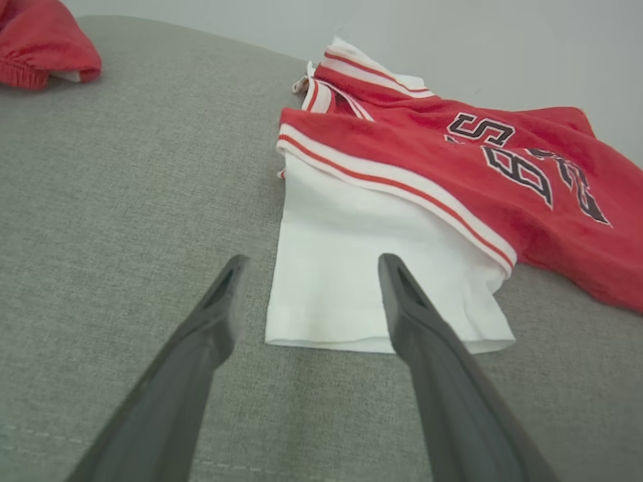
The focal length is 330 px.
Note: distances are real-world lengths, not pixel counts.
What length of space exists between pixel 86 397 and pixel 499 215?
0.218m

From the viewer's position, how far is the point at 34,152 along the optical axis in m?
0.168

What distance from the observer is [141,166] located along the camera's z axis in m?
0.180

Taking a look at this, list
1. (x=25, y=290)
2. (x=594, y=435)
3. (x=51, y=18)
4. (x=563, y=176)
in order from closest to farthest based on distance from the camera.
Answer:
(x=25, y=290) < (x=594, y=435) < (x=51, y=18) < (x=563, y=176)

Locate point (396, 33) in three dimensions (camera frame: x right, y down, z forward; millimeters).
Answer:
(120, -334, 517)

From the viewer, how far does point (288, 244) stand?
0.173 m

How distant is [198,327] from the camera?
0.257 ft

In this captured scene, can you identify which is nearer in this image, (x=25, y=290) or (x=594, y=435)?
(x=25, y=290)

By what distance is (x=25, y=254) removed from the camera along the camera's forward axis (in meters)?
0.135

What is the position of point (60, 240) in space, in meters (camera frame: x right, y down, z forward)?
(-0.120, 0.000, 0.143)

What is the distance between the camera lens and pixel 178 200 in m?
0.172

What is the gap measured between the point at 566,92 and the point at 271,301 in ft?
2.221

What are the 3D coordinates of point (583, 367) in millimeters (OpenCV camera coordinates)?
(144, 70, 182)

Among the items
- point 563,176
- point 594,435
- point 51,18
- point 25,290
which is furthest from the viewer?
point 563,176

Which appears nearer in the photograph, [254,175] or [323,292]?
[323,292]

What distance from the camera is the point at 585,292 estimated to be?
0.715ft

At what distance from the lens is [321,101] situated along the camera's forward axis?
255mm

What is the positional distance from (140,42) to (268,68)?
0.126 metres

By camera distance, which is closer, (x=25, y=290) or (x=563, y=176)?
(x=25, y=290)

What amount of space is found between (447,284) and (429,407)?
4.59 inches

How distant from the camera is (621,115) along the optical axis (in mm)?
586

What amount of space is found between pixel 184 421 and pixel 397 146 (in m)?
0.173

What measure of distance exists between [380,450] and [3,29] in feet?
1.066
